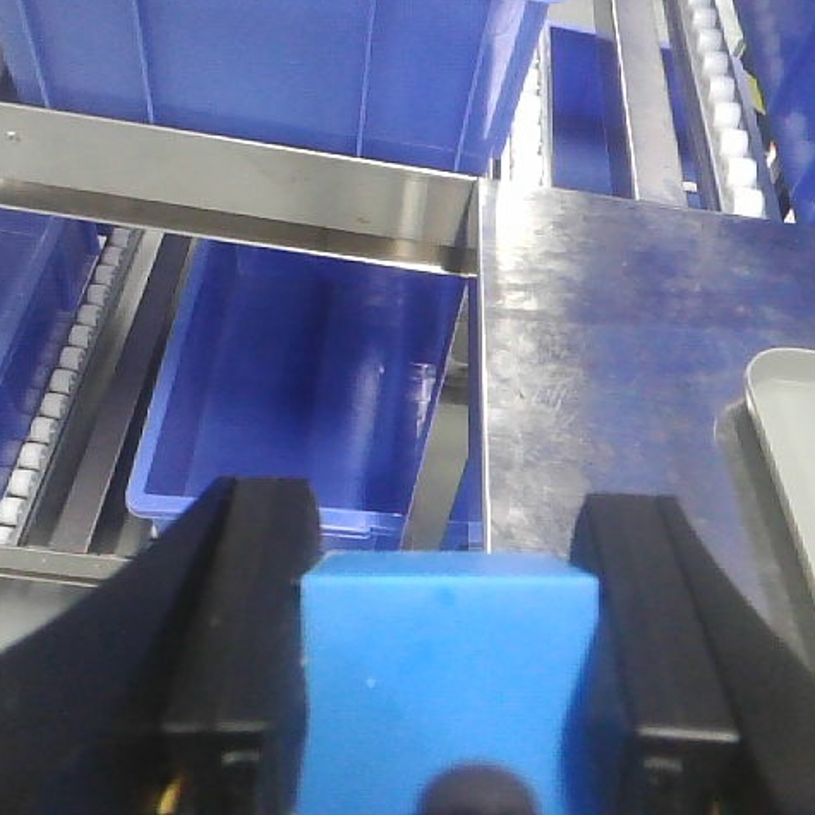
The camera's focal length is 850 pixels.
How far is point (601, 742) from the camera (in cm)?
8.5
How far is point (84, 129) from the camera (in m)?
0.551
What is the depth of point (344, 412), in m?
1.058
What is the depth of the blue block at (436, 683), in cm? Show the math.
True size ≈ 3.0 cm
Opposite edges: (306, 683), (580, 683)
Size in the image = 580 − 306 = 274 px
Distance = focal length × true size ÷ size in the image = 850 × 3.0 ÷ 274 = 9.3 cm
